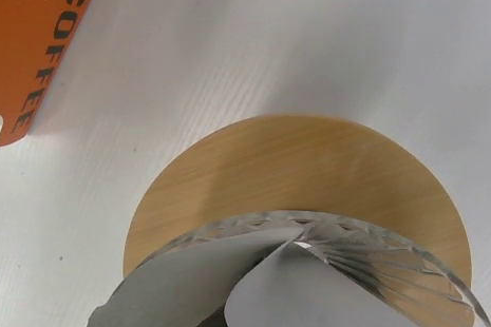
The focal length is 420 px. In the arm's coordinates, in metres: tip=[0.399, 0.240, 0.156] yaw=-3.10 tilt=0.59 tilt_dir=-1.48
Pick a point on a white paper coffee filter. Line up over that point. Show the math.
White paper coffee filter: at (313, 305)
Spot straight below the gripper: (279, 186)
Gap right in the picture ≈ 0.011 m
Gap up in the picture ≈ 0.021 m, ignoring height (the point only appears below the landing spot because of the viewpoint)
Picture right, in the arm's axes = (cos(yaw), sin(yaw)) = (cos(-3.10), sin(-3.10)) = (-0.999, -0.042)
Picture up, in the arm's axes = (-sin(yaw), cos(yaw)) = (0.042, -0.999)
Move = gap right × picture right + gap up × picture up = 0.011 × (-0.999, -0.042) + 0.021 × (0.042, -0.999) = (-0.010, -0.021) m
Goal = tip + move = (0.399, 0.240) + (-0.010, -0.021) = (0.389, 0.219) m
Length of the move = √((-0.010)² + (-0.021)²) = 0.023 m
Lined up before moving (within 0.02 m)? 0.023 ≥ 0.02, so no
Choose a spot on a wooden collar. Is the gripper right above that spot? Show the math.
Wooden collar: at (297, 173)
Spot straight below the gripper: (279, 186)
Gap right in the picture ≈ 0.009 m
Gap up in the picture ≈ 0.037 m
Picture right, in the arm's axes = (cos(yaw), sin(yaw)) = (cos(-3.10), sin(-3.10)) = (-0.999, -0.042)
Picture up, in the arm's axes = (-sin(yaw), cos(yaw)) = (0.042, -0.999)
Move = gap right × picture right + gap up × picture up = 0.009 × (-0.999, -0.042) + 0.037 × (0.042, -0.999) = (-0.007, -0.037) m
Goal = tip + move = (0.399, 0.240) + (-0.007, -0.037) = (0.392, 0.203) m
Length of the move = √((-0.007)² + (-0.037)²) = 0.038 m
Lined up (within 0.02 m)? 0.038 ≥ 0.02, so no
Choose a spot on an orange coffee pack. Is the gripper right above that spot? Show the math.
Orange coffee pack: at (17, 31)
Spot straight below the gripper: (279, 186)
Gap right in the picture ≈ -0.121 m
Gap up in the picture ≈ 0.088 m
Picture right, in the arm's axes = (cos(yaw), sin(yaw)) = (cos(-3.10), sin(-3.10)) = (-0.999, -0.042)
Picture up, in the arm's axes = (-sin(yaw), cos(yaw)) = (0.042, -0.999)
Move = gap right × picture right + gap up × picture up = -0.121 × (-0.999, -0.042) + 0.088 × (0.042, -0.999) = (0.125, -0.083) m
Goal = tip + move = (0.399, 0.240) + (0.125, -0.083) = (0.524, 0.157) m
Length of the move = √(0.125² + (-0.083)²) = 0.150 m
Lined up (within 0.02 m)? 0.150 ≥ 0.02, so no
